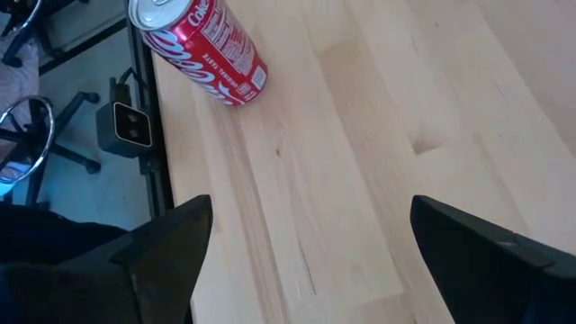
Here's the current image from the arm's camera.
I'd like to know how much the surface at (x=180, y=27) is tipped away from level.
65°

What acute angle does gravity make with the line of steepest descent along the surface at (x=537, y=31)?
90°

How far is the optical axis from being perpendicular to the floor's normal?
67°

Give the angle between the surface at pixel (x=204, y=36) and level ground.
83°

